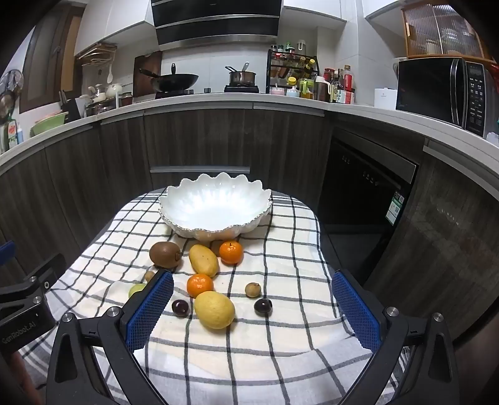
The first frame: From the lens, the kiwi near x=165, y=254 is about 13 inches away.
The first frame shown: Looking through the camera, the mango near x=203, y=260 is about 13 inches away.
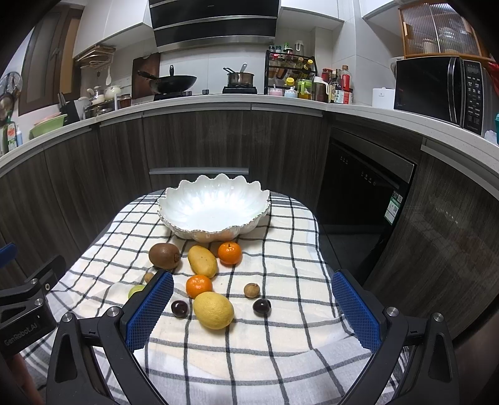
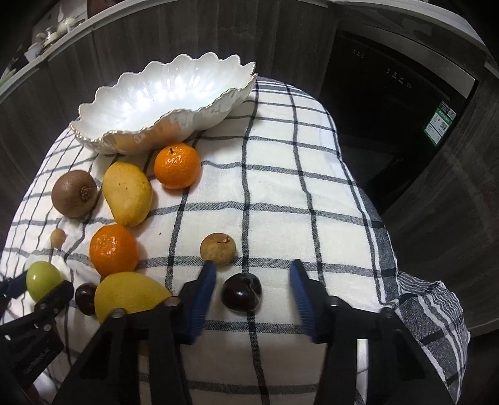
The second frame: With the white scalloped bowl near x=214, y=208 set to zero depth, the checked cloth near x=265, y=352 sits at -13 inches.
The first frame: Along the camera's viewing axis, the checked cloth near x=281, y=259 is 15 inches out.
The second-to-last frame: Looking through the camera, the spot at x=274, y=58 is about 36 inches away.
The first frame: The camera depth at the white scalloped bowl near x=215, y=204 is 22 inches.
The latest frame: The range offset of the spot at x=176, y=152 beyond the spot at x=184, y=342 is 4 inches.
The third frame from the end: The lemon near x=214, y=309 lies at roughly 9 inches from the camera.
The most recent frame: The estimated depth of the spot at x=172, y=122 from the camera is 6 inches.
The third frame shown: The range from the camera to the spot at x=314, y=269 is 6 inches.
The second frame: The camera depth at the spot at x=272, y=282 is 13 inches.
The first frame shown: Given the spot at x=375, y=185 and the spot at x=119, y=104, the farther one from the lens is the spot at x=119, y=104.
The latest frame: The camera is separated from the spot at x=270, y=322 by 5 inches.
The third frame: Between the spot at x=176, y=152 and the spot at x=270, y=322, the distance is 7 inches.
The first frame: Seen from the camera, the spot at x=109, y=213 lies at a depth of 43 inches.
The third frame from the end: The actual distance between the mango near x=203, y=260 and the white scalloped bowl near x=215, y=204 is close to 10 inches.
